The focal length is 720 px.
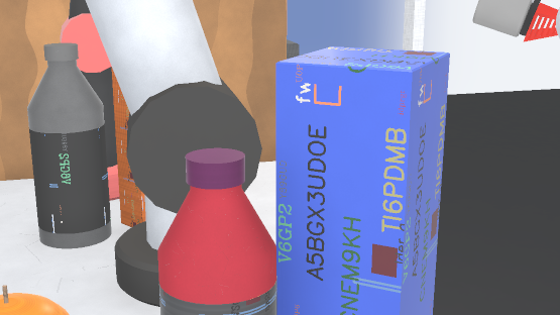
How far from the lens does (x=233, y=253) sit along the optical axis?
34.6 centimetres

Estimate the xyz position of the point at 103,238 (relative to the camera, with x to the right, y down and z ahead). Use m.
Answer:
(-0.170, 0.078, 0.683)

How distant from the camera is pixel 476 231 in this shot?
272.5 centimetres

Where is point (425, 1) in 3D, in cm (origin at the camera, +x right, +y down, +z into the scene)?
(57.7, -62.0, 287.4)

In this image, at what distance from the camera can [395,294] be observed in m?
0.364

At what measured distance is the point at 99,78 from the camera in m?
0.775

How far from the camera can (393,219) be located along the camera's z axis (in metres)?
0.355

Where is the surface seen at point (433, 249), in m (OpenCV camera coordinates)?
(0.089, 0.054, 0.419)

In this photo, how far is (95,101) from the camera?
0.655 meters

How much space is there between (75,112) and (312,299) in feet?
1.117

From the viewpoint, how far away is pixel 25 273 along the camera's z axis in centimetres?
61.3

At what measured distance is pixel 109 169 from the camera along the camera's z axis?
79.8cm

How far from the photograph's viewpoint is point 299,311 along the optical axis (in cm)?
39.3
